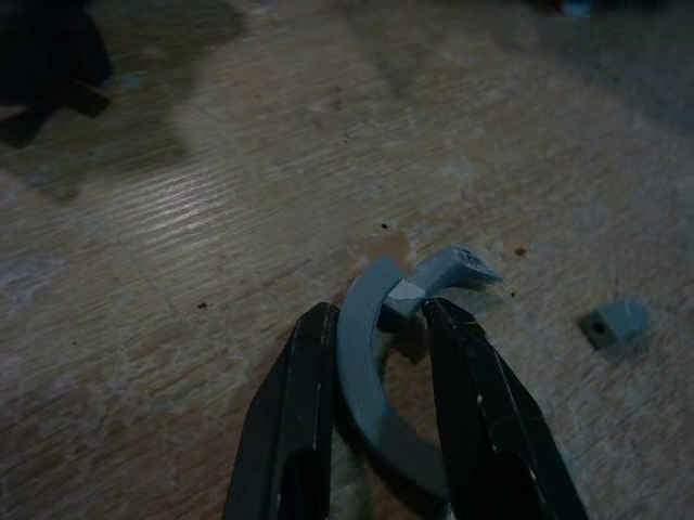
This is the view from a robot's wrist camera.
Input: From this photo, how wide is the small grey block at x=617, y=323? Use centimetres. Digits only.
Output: 1.2
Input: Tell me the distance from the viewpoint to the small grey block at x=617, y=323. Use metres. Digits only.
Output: 0.123
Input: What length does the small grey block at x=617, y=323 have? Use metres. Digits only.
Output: 0.018
